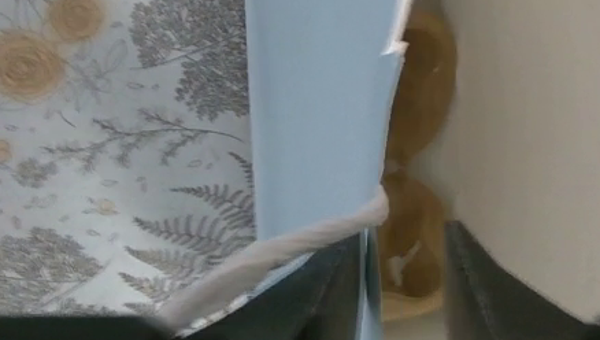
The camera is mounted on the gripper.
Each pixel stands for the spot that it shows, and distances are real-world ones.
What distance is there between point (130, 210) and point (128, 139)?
46 millimetres.

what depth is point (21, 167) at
385 millimetres.

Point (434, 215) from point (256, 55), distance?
147 millimetres.

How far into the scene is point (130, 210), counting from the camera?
400 millimetres.

